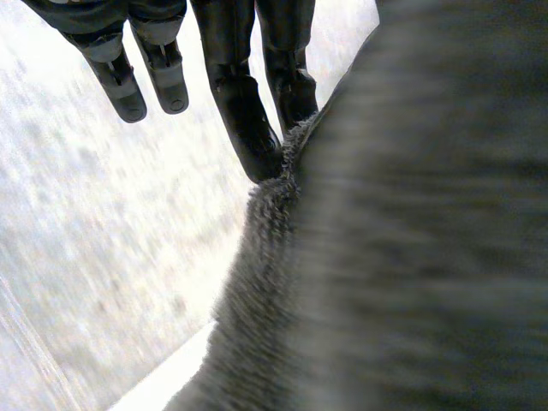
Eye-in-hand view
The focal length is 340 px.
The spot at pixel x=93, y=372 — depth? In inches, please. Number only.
20.8
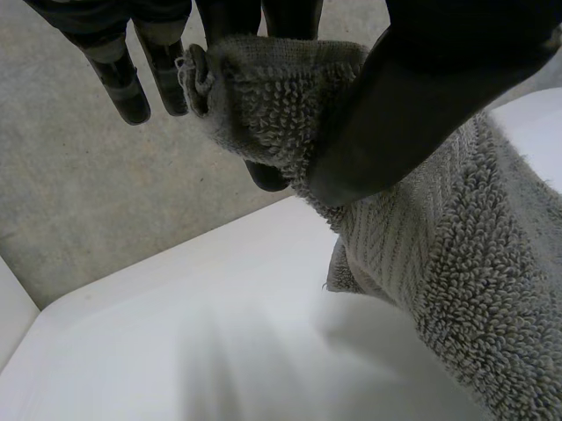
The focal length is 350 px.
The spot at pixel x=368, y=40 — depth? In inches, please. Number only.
27.6
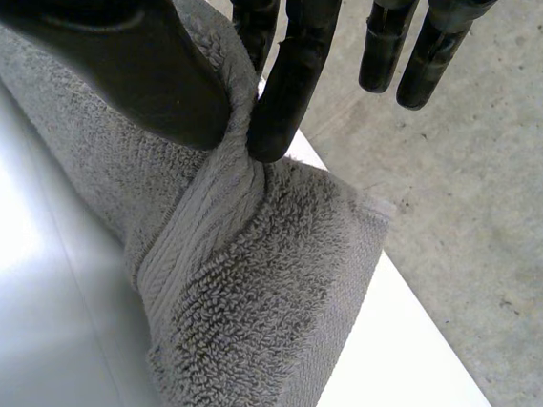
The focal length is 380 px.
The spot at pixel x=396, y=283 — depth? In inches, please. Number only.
23.4
